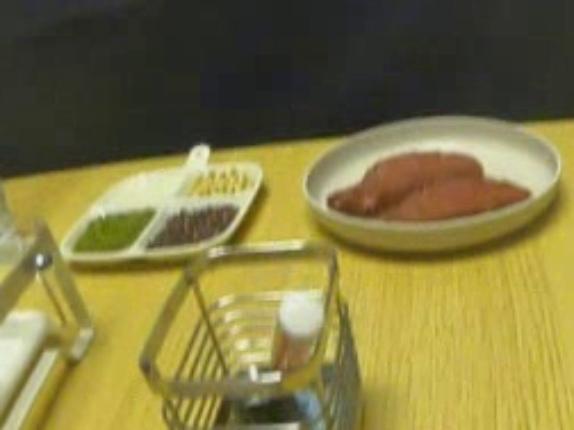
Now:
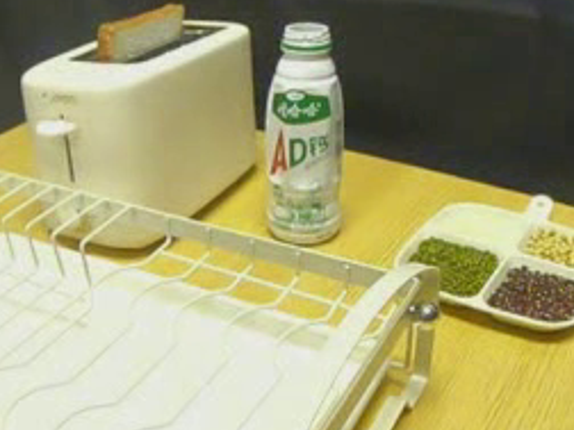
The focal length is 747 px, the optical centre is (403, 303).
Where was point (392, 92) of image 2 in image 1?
[51, 108]
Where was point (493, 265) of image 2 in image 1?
[151, 217]
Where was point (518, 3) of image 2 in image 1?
out of view
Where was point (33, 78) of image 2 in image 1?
out of view
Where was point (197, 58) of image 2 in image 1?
out of view
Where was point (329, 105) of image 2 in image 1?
out of view
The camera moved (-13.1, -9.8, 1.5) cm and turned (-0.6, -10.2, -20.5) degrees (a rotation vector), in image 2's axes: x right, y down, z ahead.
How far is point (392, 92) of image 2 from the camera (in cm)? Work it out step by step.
In image 1: (51, 108)
Lens distortion: too large to triangulate
Estimated depth ≈ 81.1 cm
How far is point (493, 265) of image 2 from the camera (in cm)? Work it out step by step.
In image 1: (151, 217)
Lens distortion: too large to triangulate
Estimated depth ≈ 58.0 cm
